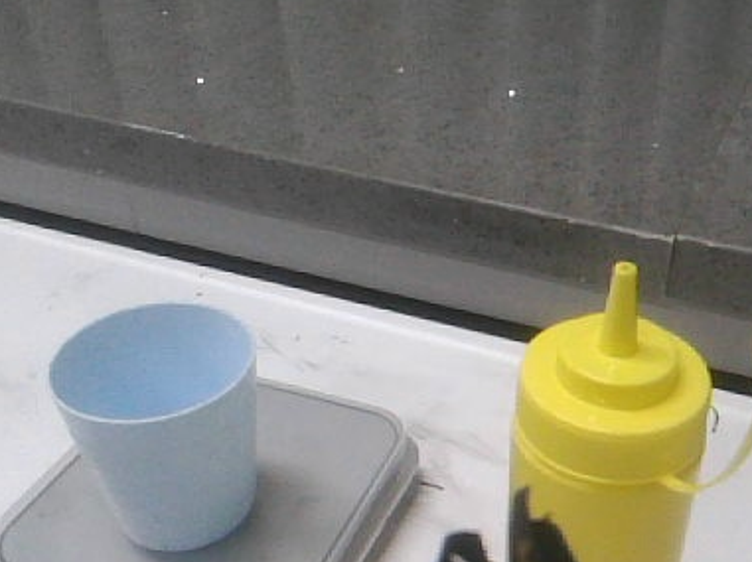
1. If the wrist camera rolled 180 degrees about its lens axis, on which side of the bottle @ (614, 399) would the cup appear, left or right?
Right.
2. If the camera turned away from the bottle @ (614, 399) by mistake, from which edge of the view would the bottle @ (614, 399) leave, right or left?
Right.
3. Is the horizontal gap from the cup to the right edge bigger than half the image width?
Yes.
